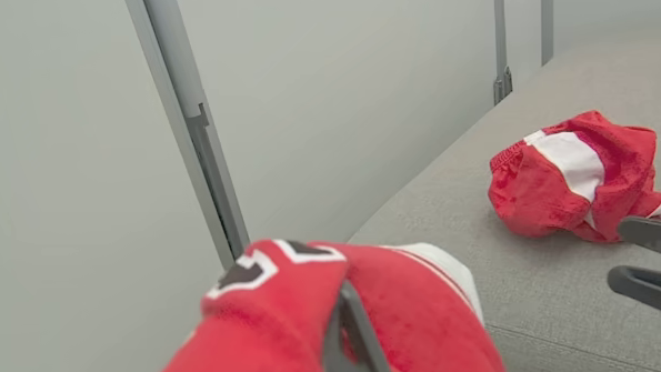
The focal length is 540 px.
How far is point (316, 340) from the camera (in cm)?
8.2
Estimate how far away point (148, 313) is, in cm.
77.5
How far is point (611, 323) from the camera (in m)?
0.45
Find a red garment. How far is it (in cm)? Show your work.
Pixel: (573, 177)
Edge pixels: (495, 210), (652, 160)
Size in the image = sqrt((652 - 495)^2 + (210 - 160)^2) = 165 px
True size: about 14.5 cm
Distance = focal length * true size / size in the image = 540 * 14.5 / 165 = 47.5 cm
